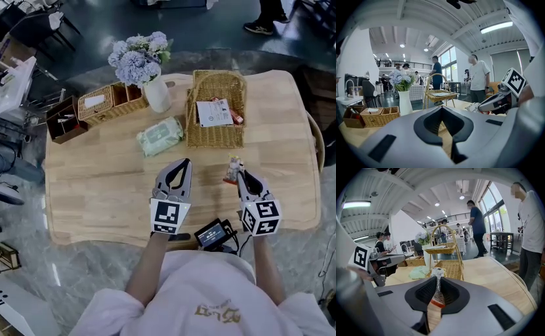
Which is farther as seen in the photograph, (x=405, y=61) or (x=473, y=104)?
(x=405, y=61)

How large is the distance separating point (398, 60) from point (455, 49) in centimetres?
565.6

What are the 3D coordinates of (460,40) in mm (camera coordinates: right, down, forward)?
(853, -1931, 1727)

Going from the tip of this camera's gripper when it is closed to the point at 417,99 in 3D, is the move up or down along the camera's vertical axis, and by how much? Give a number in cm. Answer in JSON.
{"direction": "down", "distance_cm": 53.9}

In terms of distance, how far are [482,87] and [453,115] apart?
1144 mm

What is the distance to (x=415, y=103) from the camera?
1.685 meters

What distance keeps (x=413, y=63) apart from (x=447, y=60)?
143.94 inches

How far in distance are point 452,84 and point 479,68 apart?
6.365 ft

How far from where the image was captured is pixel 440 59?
17.570ft

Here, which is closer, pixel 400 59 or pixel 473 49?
pixel 473 49

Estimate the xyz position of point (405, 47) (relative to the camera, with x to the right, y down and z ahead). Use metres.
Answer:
(-3.553, -3.489, 3.544)

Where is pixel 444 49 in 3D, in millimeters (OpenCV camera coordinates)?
(287, -3279, 4310)

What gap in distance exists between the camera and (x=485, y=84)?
0.815 m

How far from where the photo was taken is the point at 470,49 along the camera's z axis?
2.360 m

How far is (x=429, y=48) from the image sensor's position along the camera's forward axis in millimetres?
4452

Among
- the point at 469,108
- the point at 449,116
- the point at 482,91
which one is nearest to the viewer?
the point at 449,116

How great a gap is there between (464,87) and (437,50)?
14.274 feet

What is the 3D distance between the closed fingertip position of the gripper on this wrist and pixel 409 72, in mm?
316

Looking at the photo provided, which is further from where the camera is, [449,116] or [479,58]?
[479,58]

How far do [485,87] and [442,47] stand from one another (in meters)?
4.715

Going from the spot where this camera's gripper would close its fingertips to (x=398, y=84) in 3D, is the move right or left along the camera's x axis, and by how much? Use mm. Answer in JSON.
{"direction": "left", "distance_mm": 240}

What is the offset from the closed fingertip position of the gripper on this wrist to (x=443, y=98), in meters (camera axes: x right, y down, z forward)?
(0.002, 0.022, 0.125)

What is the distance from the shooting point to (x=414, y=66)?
4.890 m

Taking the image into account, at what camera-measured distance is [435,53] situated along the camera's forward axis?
4.968 meters

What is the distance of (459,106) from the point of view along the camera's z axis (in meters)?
0.541

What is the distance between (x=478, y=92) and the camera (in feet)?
2.970

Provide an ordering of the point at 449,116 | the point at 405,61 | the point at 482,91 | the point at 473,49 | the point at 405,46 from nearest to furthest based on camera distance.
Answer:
1. the point at 449,116
2. the point at 482,91
3. the point at 473,49
4. the point at 405,46
5. the point at 405,61
